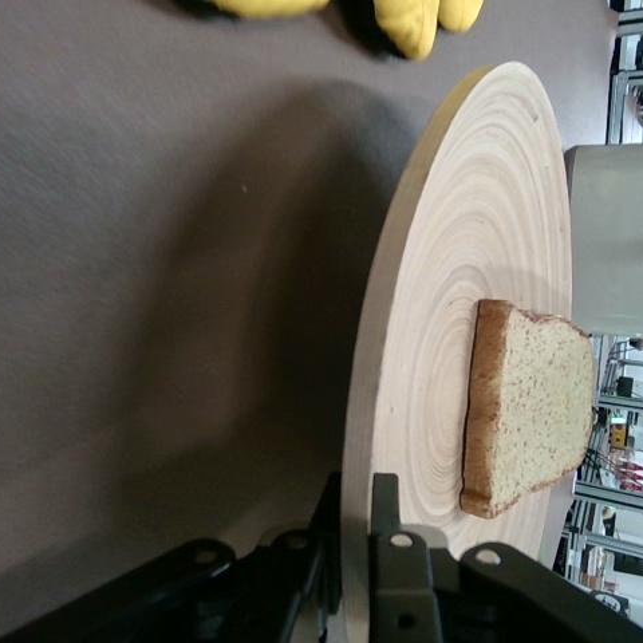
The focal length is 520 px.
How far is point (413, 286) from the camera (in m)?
0.19
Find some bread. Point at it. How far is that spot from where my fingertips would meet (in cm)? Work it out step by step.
Where the fingertips would meet: at (361, 523), depth ≈ 16.4 cm
Bread: at (528, 427), depth ≈ 29.9 cm
Ahead = object depth - fingertip depth = 29.9 - 16.4 = 13.5 cm
Right of the fingertips ≈ 8.8 cm
Down from the fingertips ≈ -0.4 cm
Straight-line distance = √(ahead² + right² + down²) = √(13.5² + 8.8² + (-0.4)²) = 16.1 cm
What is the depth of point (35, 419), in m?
0.11
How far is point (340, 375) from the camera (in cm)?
22.8
